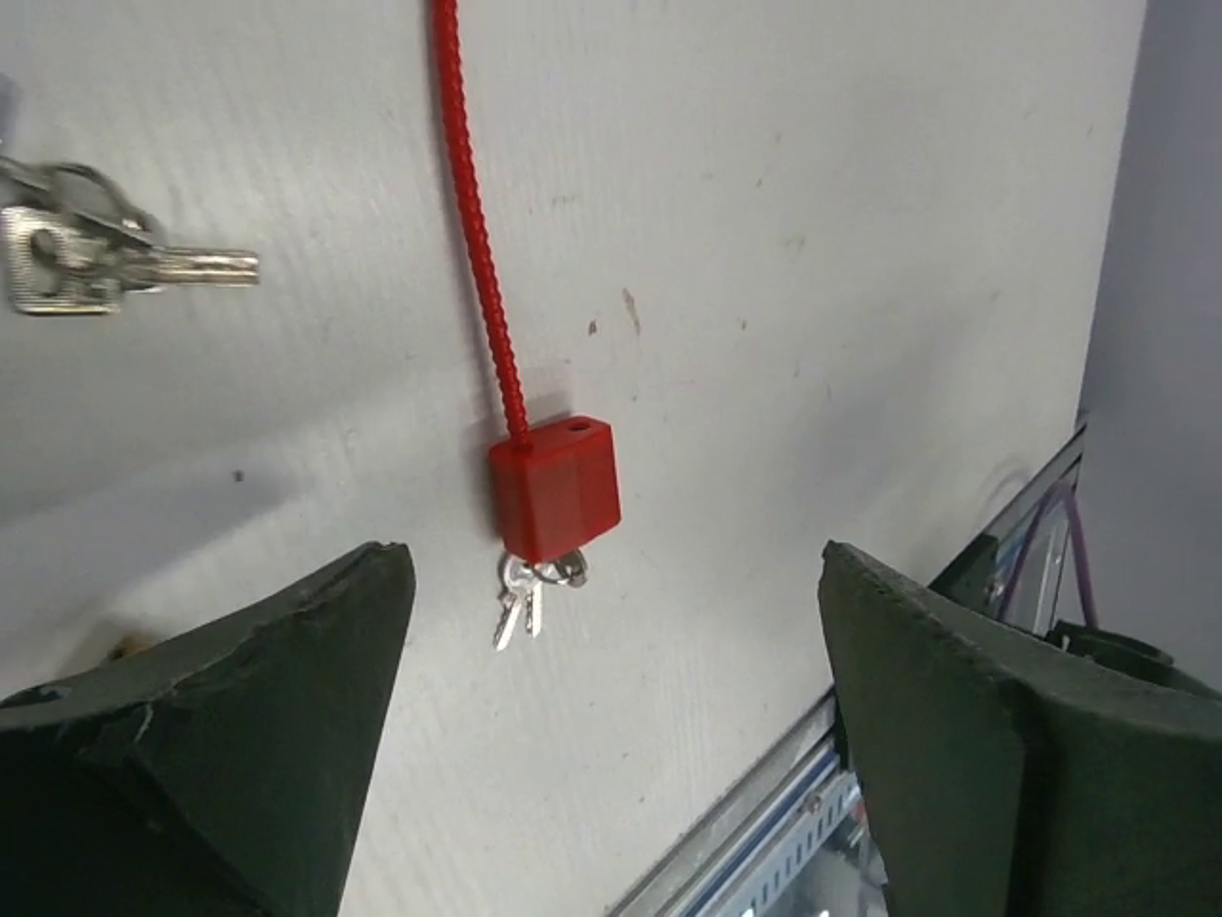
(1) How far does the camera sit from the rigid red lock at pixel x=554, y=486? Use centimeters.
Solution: The rigid red lock at pixel x=554, y=486 sits about 19.7 cm away.
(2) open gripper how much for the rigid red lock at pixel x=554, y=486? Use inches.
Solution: I'd say 1.3 in.
